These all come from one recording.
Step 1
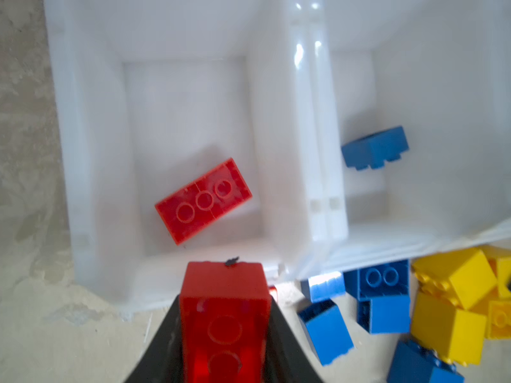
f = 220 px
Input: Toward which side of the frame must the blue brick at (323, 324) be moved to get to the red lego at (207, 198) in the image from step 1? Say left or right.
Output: Left
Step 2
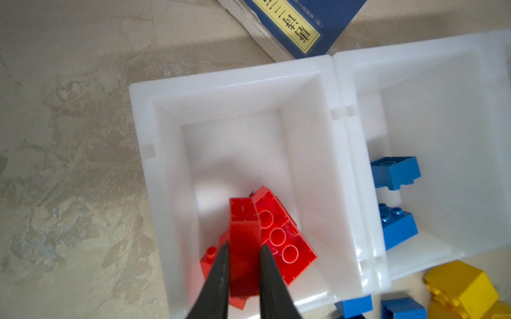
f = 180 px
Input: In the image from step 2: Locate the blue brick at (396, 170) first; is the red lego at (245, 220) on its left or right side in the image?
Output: Left
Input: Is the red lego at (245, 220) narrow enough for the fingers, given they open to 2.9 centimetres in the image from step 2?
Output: Yes
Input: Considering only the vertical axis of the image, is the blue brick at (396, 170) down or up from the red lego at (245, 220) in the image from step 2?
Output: Up
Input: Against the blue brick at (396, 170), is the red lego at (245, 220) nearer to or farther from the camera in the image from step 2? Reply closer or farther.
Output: Closer
